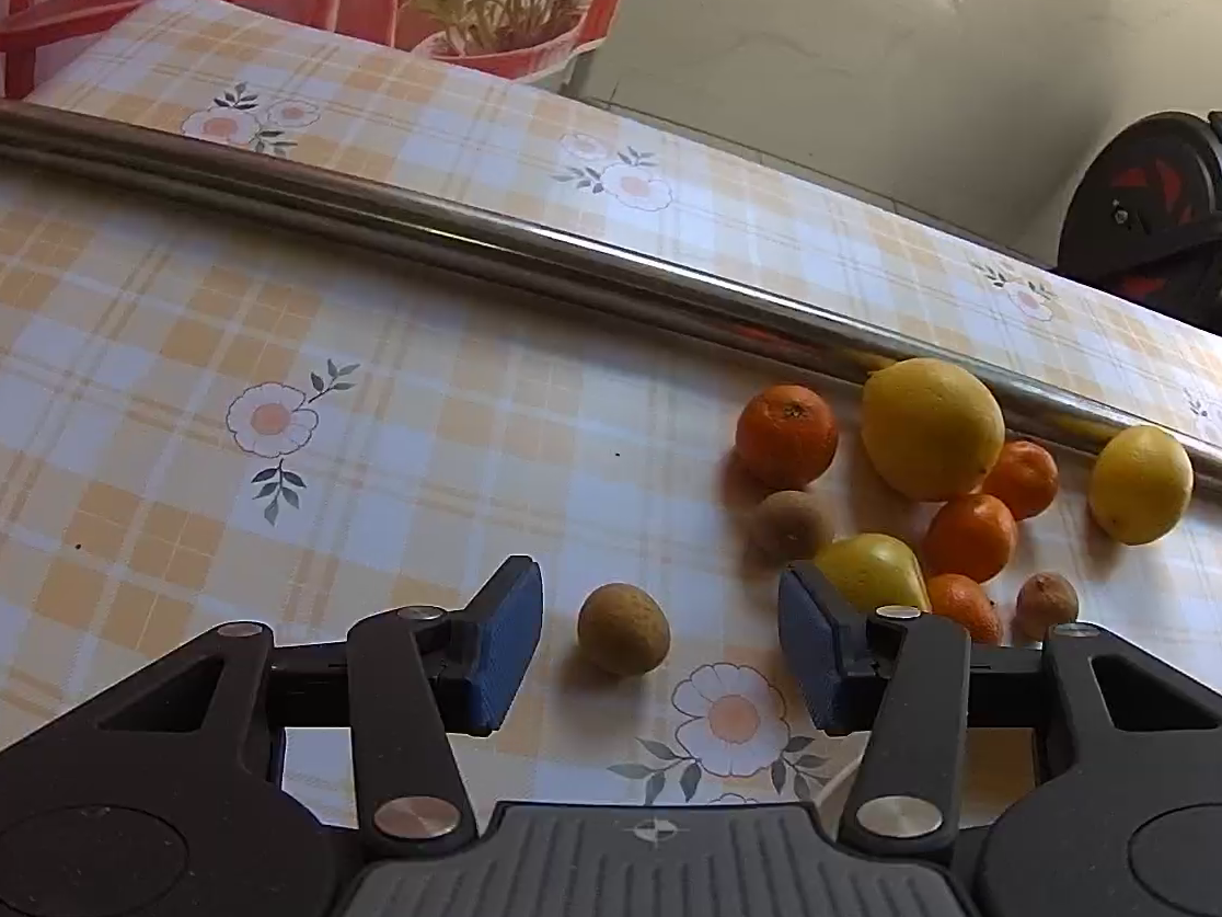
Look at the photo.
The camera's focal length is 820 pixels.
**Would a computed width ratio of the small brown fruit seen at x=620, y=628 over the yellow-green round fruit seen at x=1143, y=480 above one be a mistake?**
yes

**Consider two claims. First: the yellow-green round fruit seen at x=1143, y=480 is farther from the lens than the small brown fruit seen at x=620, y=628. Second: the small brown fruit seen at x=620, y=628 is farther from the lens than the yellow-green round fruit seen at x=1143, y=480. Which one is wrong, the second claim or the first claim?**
the second claim

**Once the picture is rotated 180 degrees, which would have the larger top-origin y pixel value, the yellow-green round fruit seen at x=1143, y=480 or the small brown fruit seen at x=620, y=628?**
the yellow-green round fruit

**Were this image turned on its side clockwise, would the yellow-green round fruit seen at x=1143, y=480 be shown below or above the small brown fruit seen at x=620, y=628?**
below

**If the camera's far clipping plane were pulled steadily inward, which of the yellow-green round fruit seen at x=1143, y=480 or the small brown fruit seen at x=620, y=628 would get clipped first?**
the yellow-green round fruit

